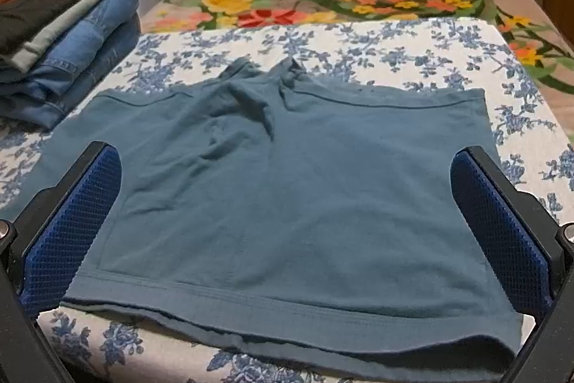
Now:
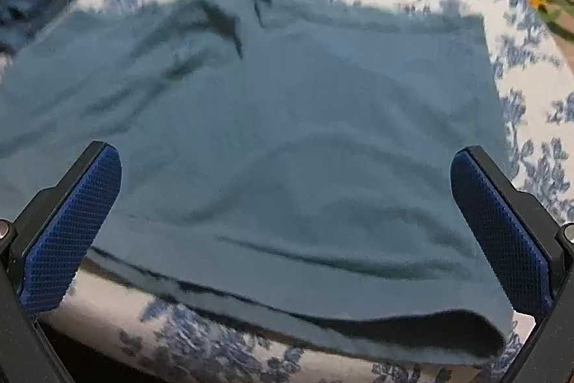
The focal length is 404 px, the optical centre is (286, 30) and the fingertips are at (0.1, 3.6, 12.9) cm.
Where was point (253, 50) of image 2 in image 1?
[283, 133]
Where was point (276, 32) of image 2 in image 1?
[301, 115]
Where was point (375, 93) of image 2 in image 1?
[393, 167]
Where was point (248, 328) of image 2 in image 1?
[304, 367]
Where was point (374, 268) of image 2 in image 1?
[405, 312]
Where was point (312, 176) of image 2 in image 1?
[345, 242]
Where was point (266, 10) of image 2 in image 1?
[290, 94]
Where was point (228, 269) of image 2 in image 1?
[283, 322]
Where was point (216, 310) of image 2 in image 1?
[276, 355]
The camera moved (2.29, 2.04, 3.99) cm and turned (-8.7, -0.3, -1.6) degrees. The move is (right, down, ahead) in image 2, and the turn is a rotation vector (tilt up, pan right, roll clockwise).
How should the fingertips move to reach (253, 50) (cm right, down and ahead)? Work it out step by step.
In image 1: (283, 133)
Lens distortion: small
Without the rotation = (283, 133) rotated by (8.7, 0.3, 1.6) degrees = (283, 70)
Shift in x = 283 − 253 = 30 px
Pixels from centre = 283 − 286 = -3 px
Depth = (focal length × move right − pixels from centre × move ahead) / shift = (404 × 2.29 − (-3) × 3.99) / 30 = (925.16 − (-11.97)) / 30 = 937.13 / 30 = 31.2 cm
Right of the camera = (x − centre x) × depth / focal length = (253 − 286) × 31.2 / 404 = -2.5 cm
Down from the camera = (y − centre y) × depth / focal length = (50 − 30) × 31.2 / 404 = 1.5 cm
From the fingertips = (right, down, depth) − fingertips = (-2.5, 1.5, 31.2) − (0.1, 3.6, 12.9) = (-2.6, -2.1, 18.3) cm
Between the fingers? no
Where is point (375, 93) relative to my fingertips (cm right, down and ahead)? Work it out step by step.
In image 1: (393, 167)
Lens distortion: too large to triangulate
Depth by eye ≈ 26.4 cm
Right of the camera ≈ 6.0 cm
Down from the camera ≈ 4.3 cm
From the fingertips = (right, down, depth) − fingertips = (6.0, 4.3, 26.4) − (0.1, 3.6, 12.9) = (5.9, 0.7, 13.5) cm
Between the fingers? no
